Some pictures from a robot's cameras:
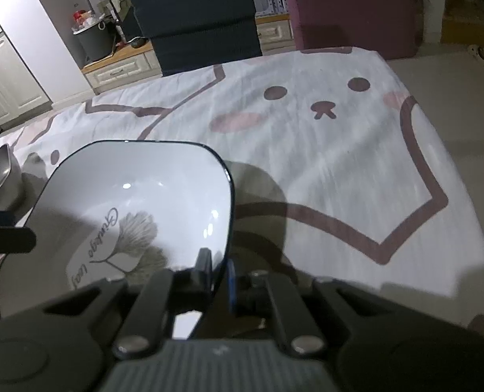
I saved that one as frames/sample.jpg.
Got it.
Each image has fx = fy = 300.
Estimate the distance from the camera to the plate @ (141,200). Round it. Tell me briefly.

8 inches.

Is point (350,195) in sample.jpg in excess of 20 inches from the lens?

no

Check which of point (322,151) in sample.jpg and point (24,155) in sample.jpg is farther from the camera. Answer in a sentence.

The farther one is point (24,155) in sample.jpg.

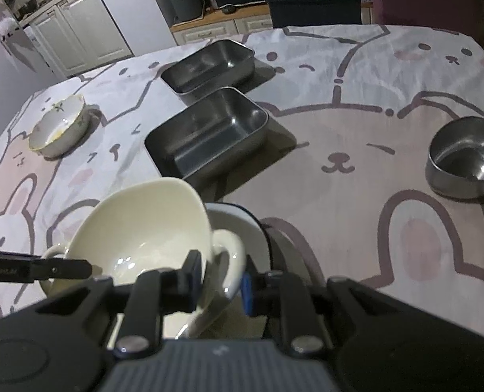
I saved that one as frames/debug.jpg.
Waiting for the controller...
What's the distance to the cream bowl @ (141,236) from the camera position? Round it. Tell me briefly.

Maybe 9 inches.

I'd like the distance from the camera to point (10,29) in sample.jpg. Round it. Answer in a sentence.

The depth is 52 inches.

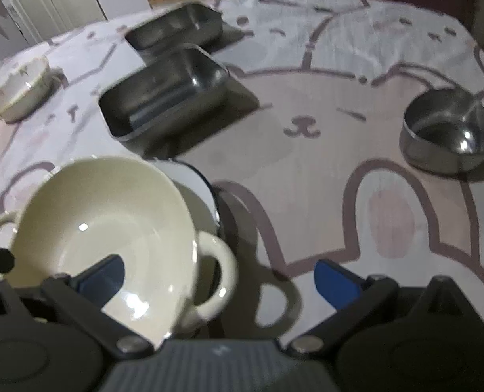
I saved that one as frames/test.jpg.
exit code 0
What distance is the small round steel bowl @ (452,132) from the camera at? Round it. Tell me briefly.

Looks like 10 inches.

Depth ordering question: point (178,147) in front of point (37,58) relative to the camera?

yes

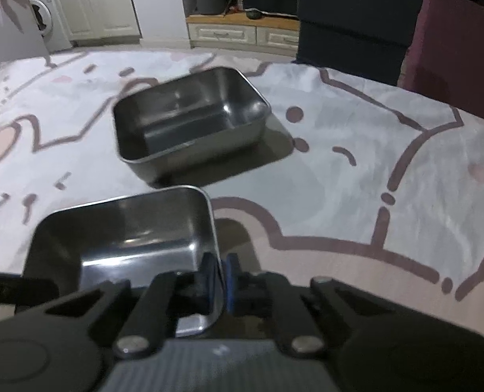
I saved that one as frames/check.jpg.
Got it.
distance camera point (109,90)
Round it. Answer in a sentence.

Point (109,90) sits about 14 inches away.

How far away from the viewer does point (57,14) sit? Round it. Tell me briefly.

About 75 inches from the camera.

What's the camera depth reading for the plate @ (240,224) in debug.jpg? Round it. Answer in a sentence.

It's about 10 inches away.

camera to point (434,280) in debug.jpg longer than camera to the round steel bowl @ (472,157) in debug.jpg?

no

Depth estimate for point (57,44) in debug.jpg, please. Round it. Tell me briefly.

Roughly 83 inches from the viewpoint.

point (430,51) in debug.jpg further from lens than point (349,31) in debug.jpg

no

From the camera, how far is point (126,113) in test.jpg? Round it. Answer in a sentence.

It's about 13 inches away.

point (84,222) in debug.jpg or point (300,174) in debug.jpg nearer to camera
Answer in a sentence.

That would be point (84,222) in debug.jpg.

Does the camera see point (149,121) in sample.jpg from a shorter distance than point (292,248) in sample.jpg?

no

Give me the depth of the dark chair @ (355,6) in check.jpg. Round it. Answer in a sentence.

It's 28 inches away.

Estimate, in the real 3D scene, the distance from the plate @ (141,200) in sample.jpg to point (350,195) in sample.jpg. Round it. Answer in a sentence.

I get 6 inches.

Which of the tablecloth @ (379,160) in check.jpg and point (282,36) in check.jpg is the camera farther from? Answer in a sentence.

Point (282,36) in check.jpg sits farther back.

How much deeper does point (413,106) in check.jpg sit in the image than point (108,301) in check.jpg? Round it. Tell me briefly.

Roughly 9 inches farther from the camera.

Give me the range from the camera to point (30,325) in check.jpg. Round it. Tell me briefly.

Estimated at 2 inches.

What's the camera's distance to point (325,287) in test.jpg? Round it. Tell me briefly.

About 5 inches from the camera.

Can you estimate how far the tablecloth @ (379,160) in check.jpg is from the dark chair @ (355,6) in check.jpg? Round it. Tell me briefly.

Somewhere around 29 inches.

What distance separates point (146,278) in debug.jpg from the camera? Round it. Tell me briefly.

Roughly 4 inches.

